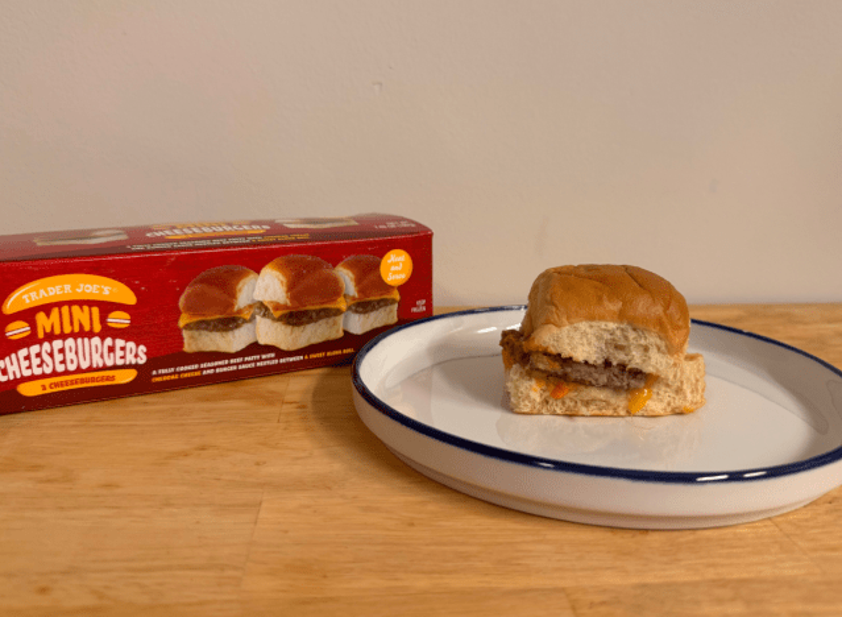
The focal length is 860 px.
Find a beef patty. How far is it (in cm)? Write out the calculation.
Location: (571, 367)
Edges: (501, 346), (643, 385)
Apparent span = √((643 − 501)² + (385 − 346)²) = 147 px
Actual span ≈ 4.6 cm
Distance from the camera = focal length × actual span / apparent span = 860 × 4.6 / 147 = 26.9 cm
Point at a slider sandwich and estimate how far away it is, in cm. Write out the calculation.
Location: (604, 347)
Edges: (501, 342), (701, 357)
Apparent span = √((701 − 501)² + (357 − 342)²) = 201 px
Actual span ≈ 6.3 cm
Distance from the camera = focal length × actual span / apparent span = 860 × 6.3 / 201 = 27.0 cm
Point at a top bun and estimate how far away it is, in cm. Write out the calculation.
Location: (608, 317)
Edges: (529, 305), (689, 328)
Apparent span = √((689 − 529)² + (328 − 305)²) = 162 px
Actual span ≈ 5.0 cm
Distance from the camera = focal length × actual span / apparent span = 860 × 5.0 / 162 = 26.5 cm
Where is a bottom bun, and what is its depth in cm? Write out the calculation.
Location: (609, 398)
Edges: (509, 398), (704, 390)
Apparent span = √((704 − 509)² + (398 − 390)²) = 195 px
Actual span ≈ 6.1 cm
Distance from the camera = focal length × actual span / apparent span = 860 × 6.1 / 195 = 26.9 cm
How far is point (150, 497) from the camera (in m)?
0.22
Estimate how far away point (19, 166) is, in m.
0.35
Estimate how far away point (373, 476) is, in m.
0.23
